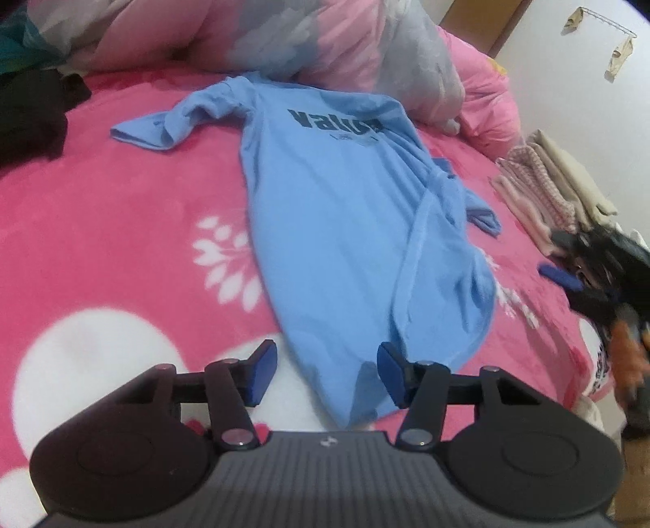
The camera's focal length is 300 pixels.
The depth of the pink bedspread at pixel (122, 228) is 16.8cm.
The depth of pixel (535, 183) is 49.8cm.
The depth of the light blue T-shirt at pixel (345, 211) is 27.2cm.
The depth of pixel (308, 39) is 35.7cm.
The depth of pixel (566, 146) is 116.7cm.
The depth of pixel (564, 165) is 43.6cm.
